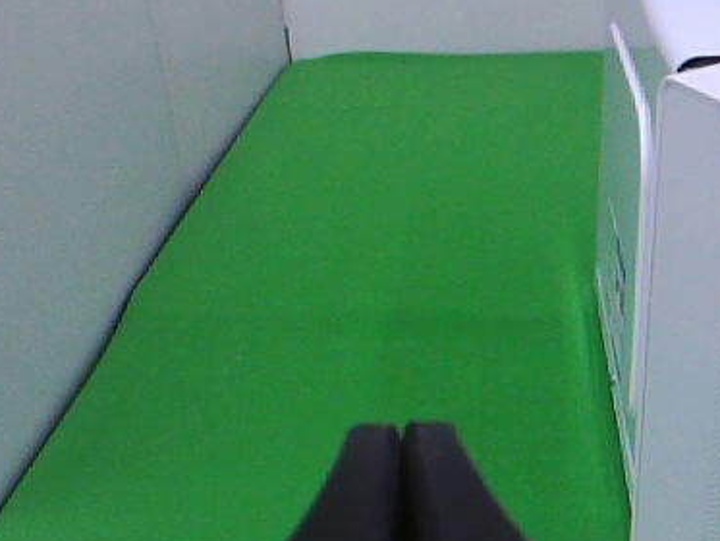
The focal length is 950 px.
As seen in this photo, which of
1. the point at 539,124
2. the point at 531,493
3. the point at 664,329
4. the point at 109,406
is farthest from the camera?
the point at 539,124

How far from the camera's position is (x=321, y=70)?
3.287 feet

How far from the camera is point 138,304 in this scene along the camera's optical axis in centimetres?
65.1

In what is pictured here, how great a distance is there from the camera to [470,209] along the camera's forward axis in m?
0.729

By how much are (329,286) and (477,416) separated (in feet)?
0.544

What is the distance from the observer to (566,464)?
0.492 meters

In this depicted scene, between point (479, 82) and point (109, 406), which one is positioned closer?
point (109, 406)

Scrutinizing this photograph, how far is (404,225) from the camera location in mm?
717

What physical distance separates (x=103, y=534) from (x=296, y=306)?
203 millimetres

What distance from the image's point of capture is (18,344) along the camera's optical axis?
52.8 cm

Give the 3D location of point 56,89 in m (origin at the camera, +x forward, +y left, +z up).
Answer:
(0.554, 0.173, 0.104)

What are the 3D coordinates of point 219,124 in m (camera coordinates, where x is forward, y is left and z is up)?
(0.818, 0.120, 0.125)

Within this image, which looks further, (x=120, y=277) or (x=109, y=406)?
(x=120, y=277)

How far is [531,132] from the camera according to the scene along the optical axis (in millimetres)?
839

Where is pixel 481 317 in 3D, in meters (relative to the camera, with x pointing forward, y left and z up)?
(0.607, -0.078, -0.030)

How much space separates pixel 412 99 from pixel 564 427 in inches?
18.96

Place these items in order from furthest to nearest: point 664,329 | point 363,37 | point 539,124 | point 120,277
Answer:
point 363,37
point 539,124
point 120,277
point 664,329

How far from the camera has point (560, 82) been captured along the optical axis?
0.932m

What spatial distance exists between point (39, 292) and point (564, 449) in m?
0.302

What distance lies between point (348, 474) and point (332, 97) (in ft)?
2.818

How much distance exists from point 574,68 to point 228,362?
0.543 metres

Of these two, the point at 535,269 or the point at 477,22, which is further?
the point at 477,22

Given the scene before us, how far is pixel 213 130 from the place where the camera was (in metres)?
0.808
